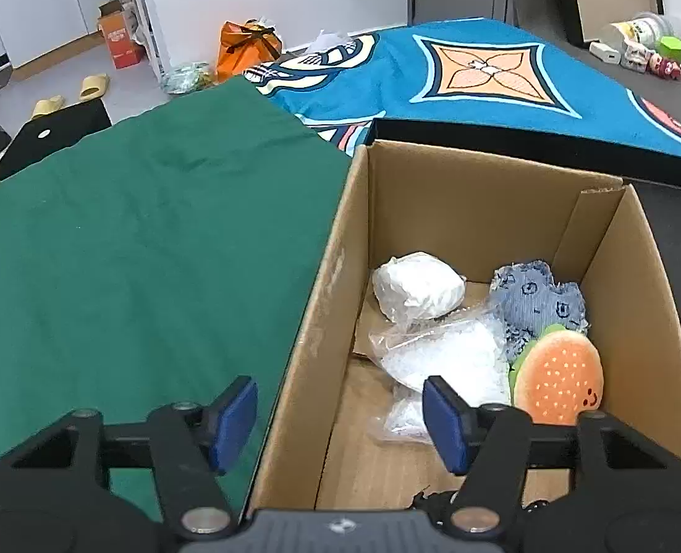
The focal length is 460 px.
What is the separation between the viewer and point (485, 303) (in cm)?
26.2

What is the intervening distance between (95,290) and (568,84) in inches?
21.29

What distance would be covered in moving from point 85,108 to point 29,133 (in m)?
0.171

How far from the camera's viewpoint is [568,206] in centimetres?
22.9

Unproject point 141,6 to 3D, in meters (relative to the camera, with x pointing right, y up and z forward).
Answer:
(-0.682, 0.924, 1.270)

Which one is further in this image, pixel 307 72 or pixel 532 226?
pixel 307 72

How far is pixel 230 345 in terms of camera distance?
11.33 inches

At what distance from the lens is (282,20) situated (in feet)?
4.404

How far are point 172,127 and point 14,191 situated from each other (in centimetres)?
20.7

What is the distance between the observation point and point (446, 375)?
0.700 feet

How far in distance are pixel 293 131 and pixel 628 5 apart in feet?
2.460

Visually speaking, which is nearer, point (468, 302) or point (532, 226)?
point (532, 226)

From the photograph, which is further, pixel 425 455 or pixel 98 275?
pixel 98 275

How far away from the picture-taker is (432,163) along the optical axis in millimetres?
233

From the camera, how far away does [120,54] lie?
1.645 metres

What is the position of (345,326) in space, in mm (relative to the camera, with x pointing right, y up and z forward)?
(2, -24, 224)

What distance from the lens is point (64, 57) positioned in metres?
1.947

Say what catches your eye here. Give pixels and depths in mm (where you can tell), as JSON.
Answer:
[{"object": "orange burger plush", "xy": [561, 382], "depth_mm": 200}, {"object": "blue-grey plush", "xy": [539, 299], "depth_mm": 244}, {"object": "green cloth", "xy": [88, 259], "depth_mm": 351}, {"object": "open cardboard box", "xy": [651, 308], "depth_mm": 172}, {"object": "clear plastic bag", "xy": [447, 358]}]
